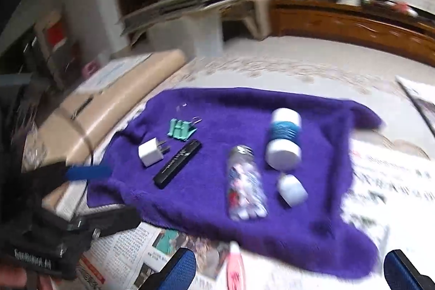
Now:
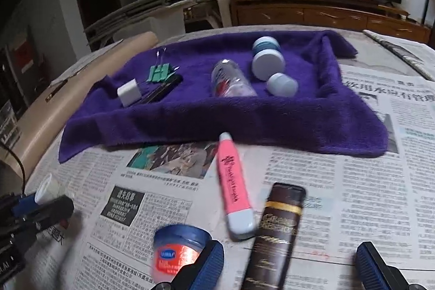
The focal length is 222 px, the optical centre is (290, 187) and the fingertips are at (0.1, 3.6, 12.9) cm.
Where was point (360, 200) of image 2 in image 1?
out of view
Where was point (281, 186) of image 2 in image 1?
out of view
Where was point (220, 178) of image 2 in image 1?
[228, 288]
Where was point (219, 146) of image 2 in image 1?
[228, 256]
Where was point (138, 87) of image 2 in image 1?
[158, 148]
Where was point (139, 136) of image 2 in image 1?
[161, 221]
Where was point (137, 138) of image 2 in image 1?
[159, 222]
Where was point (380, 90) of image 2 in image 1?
[393, 187]
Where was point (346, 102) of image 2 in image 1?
[341, 242]
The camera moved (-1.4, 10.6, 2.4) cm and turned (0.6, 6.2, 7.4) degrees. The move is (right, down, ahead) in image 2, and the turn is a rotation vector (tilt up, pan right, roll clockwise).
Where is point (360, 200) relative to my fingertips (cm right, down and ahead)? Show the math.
Match in image 1: out of view, so can't triangulate
Estimated depth ≈ 14.3 cm
Right of the camera ≈ 4.7 cm
Down from the camera ≈ 0.9 cm
From the fingertips = (right, down, depth) − fingertips = (4.7, 0.9, 14.3) − (0.1, 3.6, 12.9) = (4.6, -2.7, 1.4) cm
Between the fingers? no
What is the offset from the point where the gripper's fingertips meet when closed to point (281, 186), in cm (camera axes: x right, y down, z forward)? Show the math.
Match in image 1: out of view, so can't triangulate
Estimated depth ≈ 13.8 cm
Right of the camera = (x − centre x) × depth / focal length = (281 − 290) × 13.8 / 222 = -0.6 cm
Down from the camera = (y − centre y) × depth / focal length = (186 − 187) × 13.8 / 222 = -0.1 cm
From the fingertips = (right, down, depth) − fingertips = (-0.6, -0.1, 13.8) − (0.1, 3.6, 12.9) = (-0.7, -3.7, 0.9) cm
Between the fingers? no
